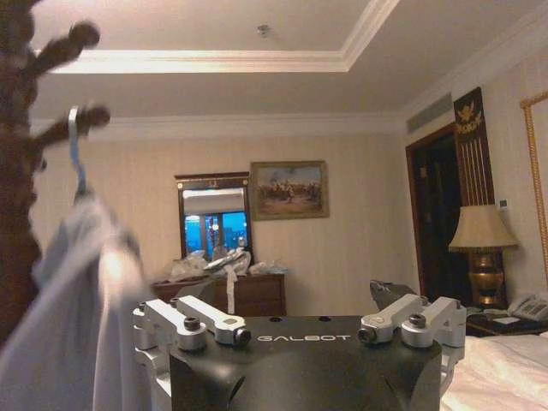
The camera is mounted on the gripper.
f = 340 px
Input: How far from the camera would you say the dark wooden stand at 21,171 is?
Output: around 42 centimeters
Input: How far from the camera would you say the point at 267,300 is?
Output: around 301 centimeters
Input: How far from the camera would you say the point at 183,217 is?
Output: around 341 centimeters
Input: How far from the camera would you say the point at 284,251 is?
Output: around 360 centimeters
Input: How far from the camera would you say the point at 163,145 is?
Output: around 352 centimeters
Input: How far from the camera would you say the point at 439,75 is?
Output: around 301 centimeters
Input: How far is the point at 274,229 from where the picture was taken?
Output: around 360 centimeters
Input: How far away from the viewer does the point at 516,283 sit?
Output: around 246 centimeters
